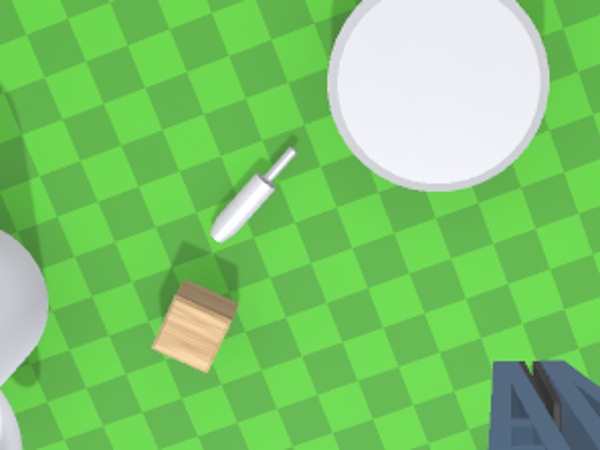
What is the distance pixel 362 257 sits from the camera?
46.6 centimetres

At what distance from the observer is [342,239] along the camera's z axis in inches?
18.28

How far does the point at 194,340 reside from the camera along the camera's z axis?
0.452 metres

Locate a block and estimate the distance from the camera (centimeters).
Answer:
(194, 325), 45.1 centimeters

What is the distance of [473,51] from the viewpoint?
16.04 inches

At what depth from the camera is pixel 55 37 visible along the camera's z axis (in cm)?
45.3

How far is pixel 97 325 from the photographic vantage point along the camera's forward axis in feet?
1.578

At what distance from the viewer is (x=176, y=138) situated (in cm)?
45.9

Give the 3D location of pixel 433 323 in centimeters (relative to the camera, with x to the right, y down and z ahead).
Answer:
(5.7, 4.2, 47.0)

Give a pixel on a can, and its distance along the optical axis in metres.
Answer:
[437, 81], 0.411 metres

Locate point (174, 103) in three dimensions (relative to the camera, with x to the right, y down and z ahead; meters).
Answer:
(-0.052, -0.050, 0.456)

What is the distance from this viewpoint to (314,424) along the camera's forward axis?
48.5 cm

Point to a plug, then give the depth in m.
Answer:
[249,200], 0.452 m
